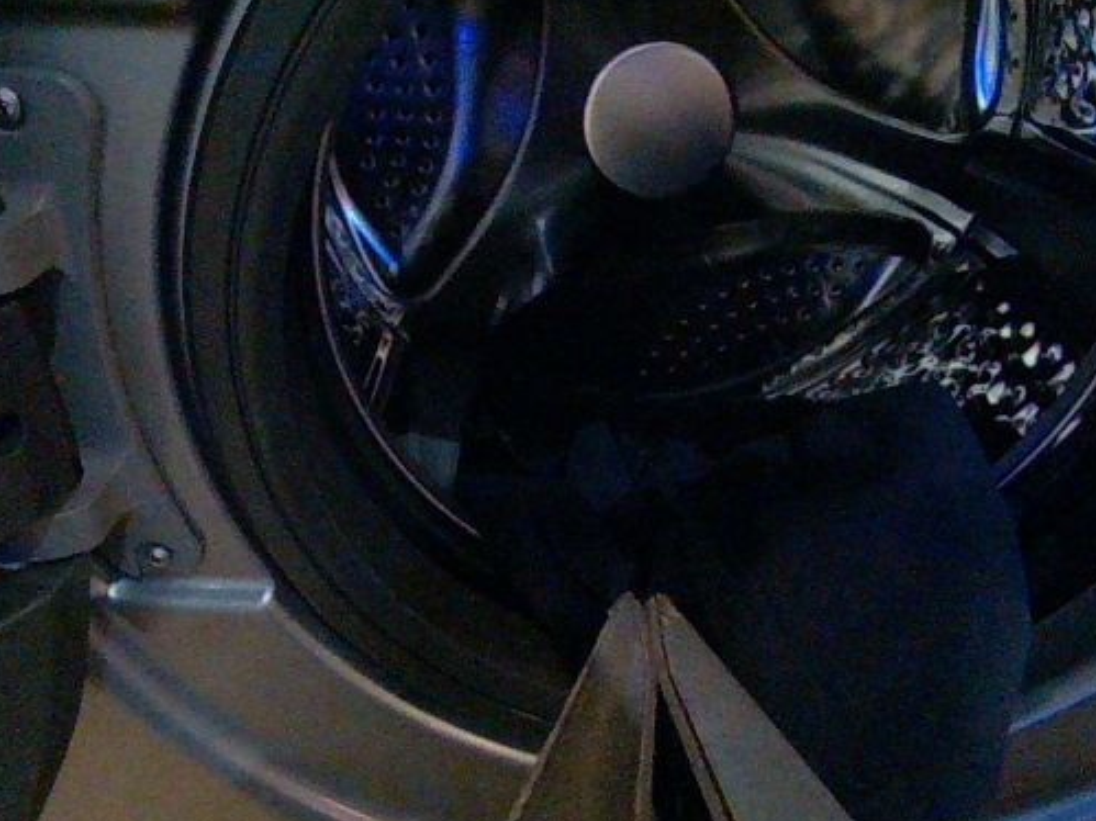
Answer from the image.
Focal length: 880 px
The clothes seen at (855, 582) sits 12.8 in from the camera.
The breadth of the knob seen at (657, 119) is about 4.2 in.
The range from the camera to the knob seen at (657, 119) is 24.9 in.
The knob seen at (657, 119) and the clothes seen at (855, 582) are 16.8 in apart.
